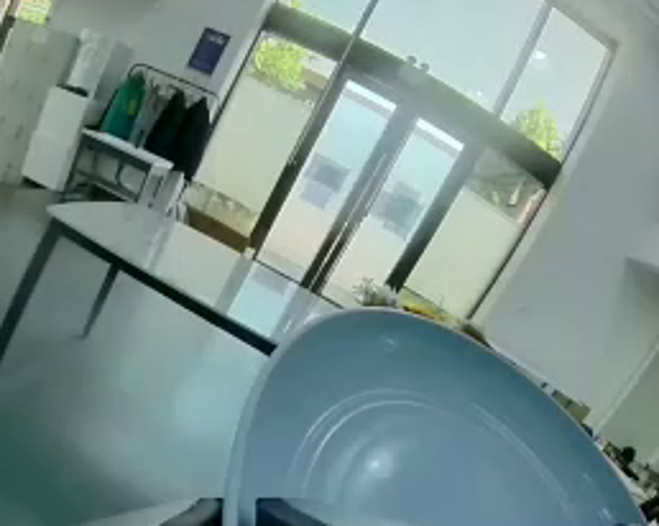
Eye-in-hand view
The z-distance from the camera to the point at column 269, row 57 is 12.2 ft.
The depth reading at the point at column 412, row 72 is 12.3 ft.
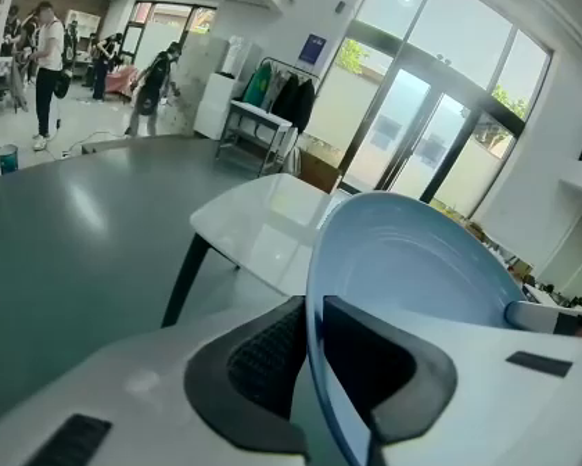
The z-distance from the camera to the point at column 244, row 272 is 4.2 ft.
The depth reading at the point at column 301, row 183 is 3.0 ft.
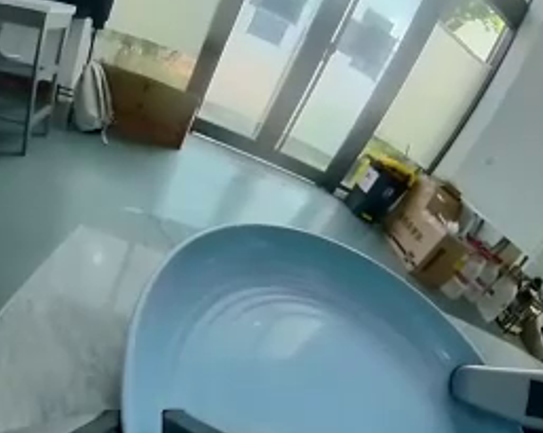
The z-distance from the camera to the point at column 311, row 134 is 9.7 ft.
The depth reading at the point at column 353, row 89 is 9.3 ft.
